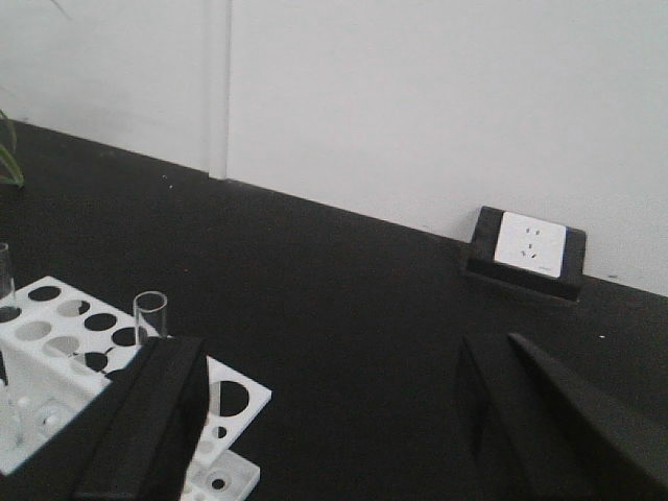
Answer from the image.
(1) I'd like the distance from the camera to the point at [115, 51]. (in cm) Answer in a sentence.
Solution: The point at [115, 51] sits about 84.8 centimetres away.
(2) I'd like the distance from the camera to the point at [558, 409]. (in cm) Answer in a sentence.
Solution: The point at [558, 409] sits about 9.0 centimetres away.
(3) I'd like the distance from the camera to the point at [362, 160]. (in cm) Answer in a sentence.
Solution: The point at [362, 160] sits about 79.5 centimetres away.
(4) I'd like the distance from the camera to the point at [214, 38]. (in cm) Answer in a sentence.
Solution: The point at [214, 38] sits about 78.3 centimetres away.
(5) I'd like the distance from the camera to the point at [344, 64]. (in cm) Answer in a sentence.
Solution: The point at [344, 64] sits about 74.1 centimetres away.
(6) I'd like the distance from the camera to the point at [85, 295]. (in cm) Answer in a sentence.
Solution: The point at [85, 295] sits about 41.1 centimetres away.
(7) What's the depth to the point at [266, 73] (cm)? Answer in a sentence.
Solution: It's roughly 78.4 centimetres from the lens.
